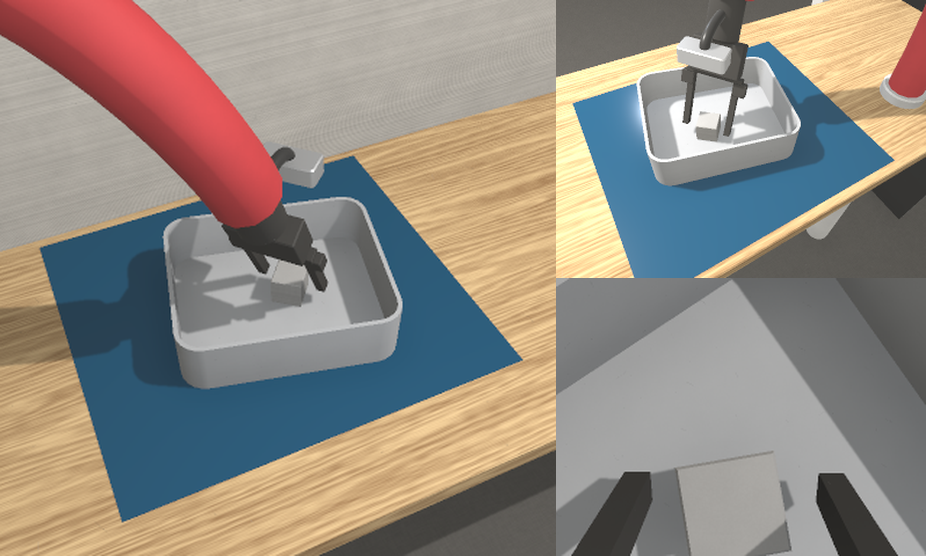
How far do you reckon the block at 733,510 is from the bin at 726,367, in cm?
6.9

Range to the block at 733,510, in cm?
12.5

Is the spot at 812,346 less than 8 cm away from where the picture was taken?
no

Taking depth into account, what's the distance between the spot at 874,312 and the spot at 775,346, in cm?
4.5

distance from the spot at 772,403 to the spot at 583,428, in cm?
8.5

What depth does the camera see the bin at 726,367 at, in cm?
16.8

